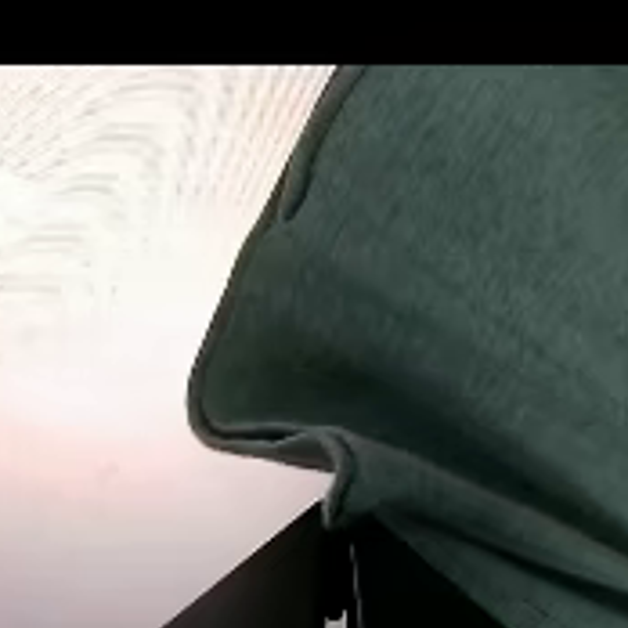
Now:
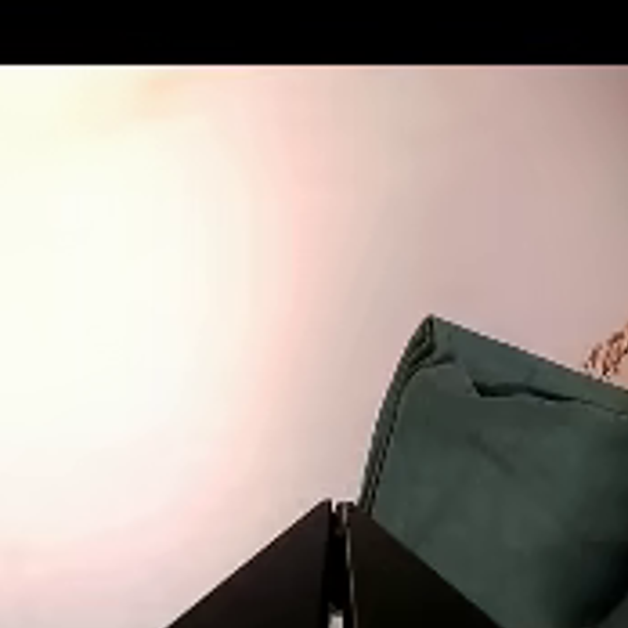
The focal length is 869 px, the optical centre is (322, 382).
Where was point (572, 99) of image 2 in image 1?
out of view
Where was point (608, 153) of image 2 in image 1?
out of view
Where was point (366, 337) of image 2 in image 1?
out of view
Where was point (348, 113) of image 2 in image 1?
out of view
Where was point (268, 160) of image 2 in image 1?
out of view
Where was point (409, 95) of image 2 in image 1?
out of view
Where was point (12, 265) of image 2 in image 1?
out of view
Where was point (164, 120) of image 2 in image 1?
out of view
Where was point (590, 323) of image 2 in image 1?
out of view
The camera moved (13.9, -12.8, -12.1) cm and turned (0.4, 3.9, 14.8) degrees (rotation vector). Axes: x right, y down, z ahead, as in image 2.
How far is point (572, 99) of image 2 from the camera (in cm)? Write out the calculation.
Same point in image 1: out of view, so can't triangulate
Estimated depth ≈ 49.8 cm
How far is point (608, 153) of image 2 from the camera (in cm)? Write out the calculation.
Same point in image 1: out of view, so can't triangulate
Estimated depth ≈ 52.1 cm
